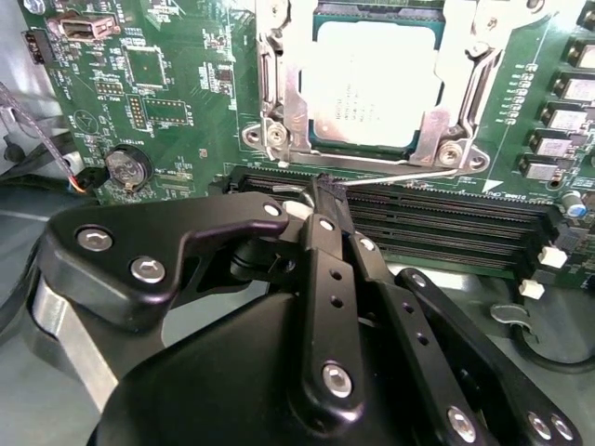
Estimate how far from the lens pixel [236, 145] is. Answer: 0.167 m
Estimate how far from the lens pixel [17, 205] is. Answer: 0.227 m
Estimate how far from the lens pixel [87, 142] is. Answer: 0.185 m
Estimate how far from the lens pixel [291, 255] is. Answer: 0.114 m
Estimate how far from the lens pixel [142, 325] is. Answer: 0.070 m
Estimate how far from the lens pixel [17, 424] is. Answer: 0.131 m
